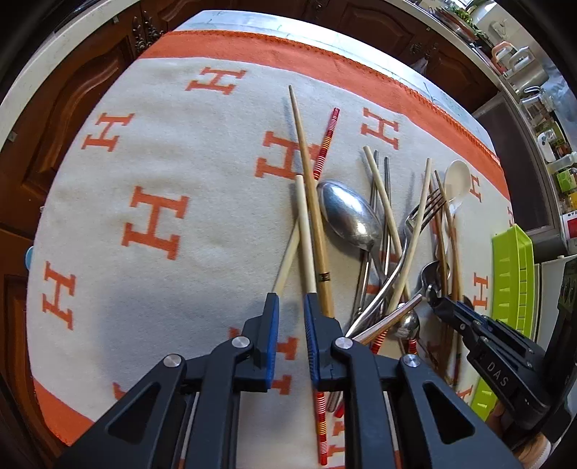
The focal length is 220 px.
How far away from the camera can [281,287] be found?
0.144m

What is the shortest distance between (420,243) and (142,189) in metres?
0.237

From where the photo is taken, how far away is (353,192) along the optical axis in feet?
0.541

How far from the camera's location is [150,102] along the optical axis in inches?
5.76

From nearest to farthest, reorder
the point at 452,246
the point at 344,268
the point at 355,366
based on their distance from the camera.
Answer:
the point at 355,366, the point at 344,268, the point at 452,246

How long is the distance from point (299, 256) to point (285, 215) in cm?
3.0

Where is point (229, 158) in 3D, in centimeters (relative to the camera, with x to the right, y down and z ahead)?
(-4.3, -6.4, 15.3)

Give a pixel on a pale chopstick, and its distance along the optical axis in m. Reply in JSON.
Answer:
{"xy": [305, 235], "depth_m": 0.150}

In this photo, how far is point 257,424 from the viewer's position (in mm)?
122

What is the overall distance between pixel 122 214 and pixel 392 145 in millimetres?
251

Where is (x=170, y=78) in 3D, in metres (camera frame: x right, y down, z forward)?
(-0.119, -0.170, 0.155)

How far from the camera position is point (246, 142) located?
0.520 feet

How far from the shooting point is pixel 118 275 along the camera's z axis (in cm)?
12.0

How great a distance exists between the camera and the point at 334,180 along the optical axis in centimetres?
16.8

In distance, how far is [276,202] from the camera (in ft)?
0.508

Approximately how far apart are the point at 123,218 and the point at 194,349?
0.342 ft

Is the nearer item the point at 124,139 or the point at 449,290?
the point at 124,139

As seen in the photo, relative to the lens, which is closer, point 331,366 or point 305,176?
point 331,366
